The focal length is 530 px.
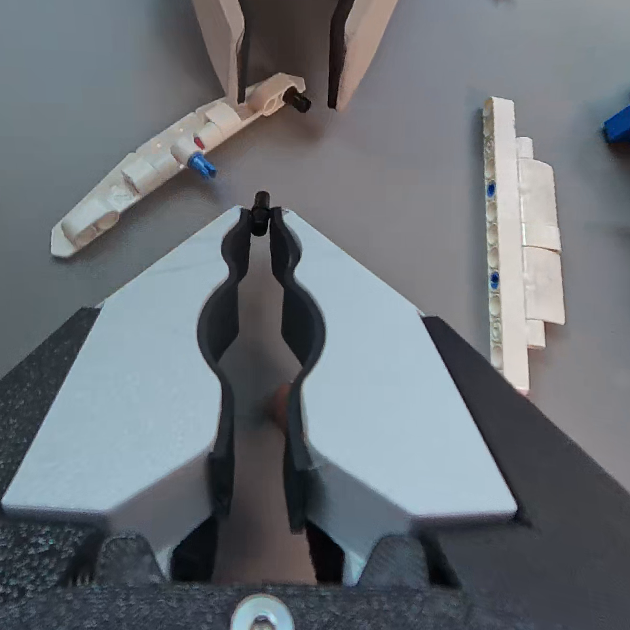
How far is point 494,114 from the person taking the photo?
184 millimetres

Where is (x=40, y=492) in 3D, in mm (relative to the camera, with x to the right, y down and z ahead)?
(-34, 22, 65)

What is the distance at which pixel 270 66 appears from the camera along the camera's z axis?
0.571ft

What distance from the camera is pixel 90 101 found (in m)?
0.156

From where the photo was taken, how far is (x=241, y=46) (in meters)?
0.146

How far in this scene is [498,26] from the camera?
201 mm

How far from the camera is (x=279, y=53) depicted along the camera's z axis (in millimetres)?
176

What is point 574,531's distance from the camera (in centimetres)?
6.8

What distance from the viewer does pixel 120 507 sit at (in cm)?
6.5

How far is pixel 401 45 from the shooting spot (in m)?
0.189
